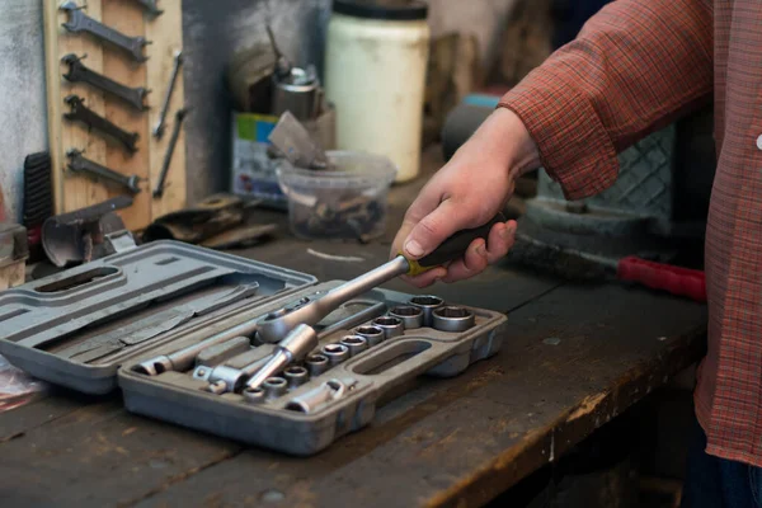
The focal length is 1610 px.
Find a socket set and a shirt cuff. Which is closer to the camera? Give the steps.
Socket set: at (314, 377), depth ≈ 136.0 cm
Shirt cuff: at (565, 133), depth ≈ 160.1 cm
Depths: 136.0 < 160.1
Closer: socket set
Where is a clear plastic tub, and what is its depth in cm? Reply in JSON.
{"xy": [339, 196], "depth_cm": 188.9}
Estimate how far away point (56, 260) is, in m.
1.710
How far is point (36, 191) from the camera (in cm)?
172.1
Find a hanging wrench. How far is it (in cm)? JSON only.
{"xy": [169, 153], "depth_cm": 188.4}
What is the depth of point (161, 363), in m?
1.372
